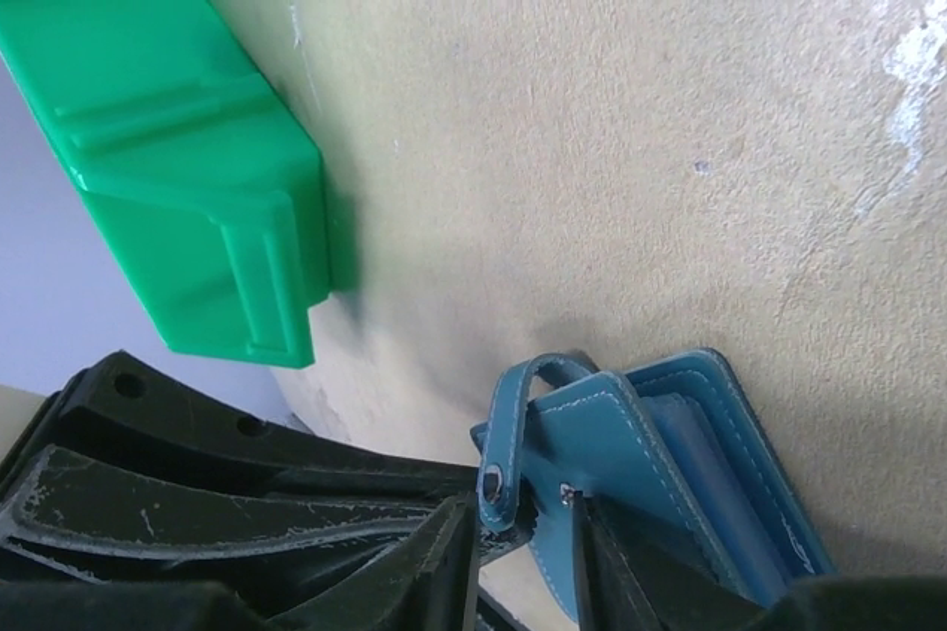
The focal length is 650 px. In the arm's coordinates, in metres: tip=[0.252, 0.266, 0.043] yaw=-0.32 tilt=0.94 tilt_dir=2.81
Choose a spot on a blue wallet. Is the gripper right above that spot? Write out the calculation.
Blue wallet: at (643, 436)
Where the gripper would land: (625, 421)
Error right in the picture ≈ 0.021 m
Error up in the picture ≈ 0.031 m, after correcting for the viewing angle (in raw pixels, the point is below the landing spot)
Picture right, in the arm's axes = (cos(yaw), sin(yaw)) = (cos(-0.32), sin(-0.32)) = (0.949, -0.315)
Picture up, in the arm's axes = (-sin(yaw), cos(yaw)) = (0.315, 0.949)
Move = error right * picture right + error up * picture up = 0.021 * (0.949, -0.315) + 0.031 * (0.315, 0.949) = (0.030, 0.023) m
Goal = tip + move = (0.252, 0.266) + (0.030, 0.023) = (0.282, 0.289) m
Distance to move = sqrt(0.030^2 + 0.023^2) = 0.038 m
Lined up (within 0.02 m)? 0.038 >= 0.02, so no
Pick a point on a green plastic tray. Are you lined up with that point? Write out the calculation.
Green plastic tray: at (187, 152)
Where the gripper would land: (625, 421)
Error right in the picture ≈ -0.176 m
Error up in the picture ≈ 0.013 m
Picture right, in the arm's axes = (cos(yaw), sin(yaw)) = (cos(-0.32), sin(-0.32)) = (0.949, -0.315)
Picture up, in the arm's axes = (-sin(yaw), cos(yaw)) = (0.315, 0.949)
Move = error right * picture right + error up * picture up = -0.176 * (0.949, -0.315) + 0.013 * (0.315, 0.949) = (-0.163, 0.068) m
Goal = tip + move = (0.252, 0.266) + (-0.163, 0.068) = (0.089, 0.334) m
Distance to move = sqrt((-0.163)^2 + 0.068^2) = 0.177 m
Lined up (within 0.02 m)? 0.177 >= 0.02, so no
